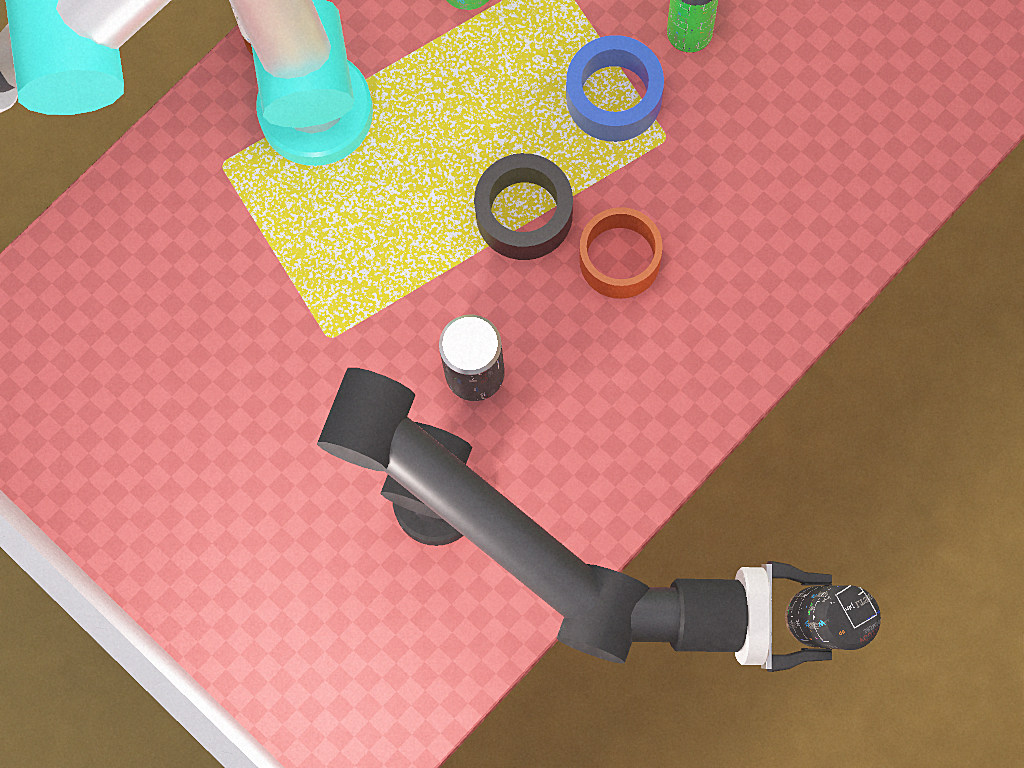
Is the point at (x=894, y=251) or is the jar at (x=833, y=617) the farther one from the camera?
point at (x=894, y=251)
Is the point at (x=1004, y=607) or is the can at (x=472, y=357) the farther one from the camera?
point at (x=1004, y=607)
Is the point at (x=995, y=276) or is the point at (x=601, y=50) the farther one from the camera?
point at (x=995, y=276)
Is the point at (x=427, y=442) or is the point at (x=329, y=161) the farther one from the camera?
point at (x=329, y=161)
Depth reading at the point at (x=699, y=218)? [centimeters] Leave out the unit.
232
